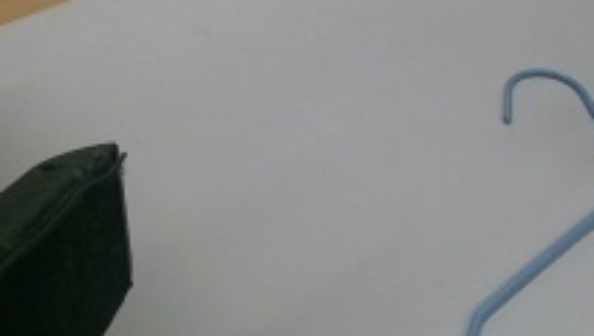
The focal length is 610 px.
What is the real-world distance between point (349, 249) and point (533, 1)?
255 millimetres

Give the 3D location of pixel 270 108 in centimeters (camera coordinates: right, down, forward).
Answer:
(-1.5, -3.4, 34.9)

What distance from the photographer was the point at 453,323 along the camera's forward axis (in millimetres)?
255

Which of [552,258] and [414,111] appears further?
[414,111]

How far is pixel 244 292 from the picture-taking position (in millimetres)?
267

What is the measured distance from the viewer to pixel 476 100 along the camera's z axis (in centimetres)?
35.1

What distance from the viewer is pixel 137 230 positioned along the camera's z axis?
292 mm

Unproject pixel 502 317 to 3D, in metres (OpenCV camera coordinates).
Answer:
(0.086, 0.063, 0.256)

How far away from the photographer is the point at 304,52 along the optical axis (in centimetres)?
38.5

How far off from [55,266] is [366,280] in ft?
0.679

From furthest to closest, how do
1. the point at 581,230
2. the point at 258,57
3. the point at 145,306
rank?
the point at 258,57 → the point at 581,230 → the point at 145,306

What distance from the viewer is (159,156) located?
1.064ft

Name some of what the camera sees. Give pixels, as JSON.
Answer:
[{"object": "hanger", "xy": [521, 280]}]

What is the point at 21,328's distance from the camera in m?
0.069

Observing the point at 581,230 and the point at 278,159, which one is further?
the point at 278,159

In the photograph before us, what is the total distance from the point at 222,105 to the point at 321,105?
2.23 inches

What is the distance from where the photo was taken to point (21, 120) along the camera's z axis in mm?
346

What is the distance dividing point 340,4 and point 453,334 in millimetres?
254
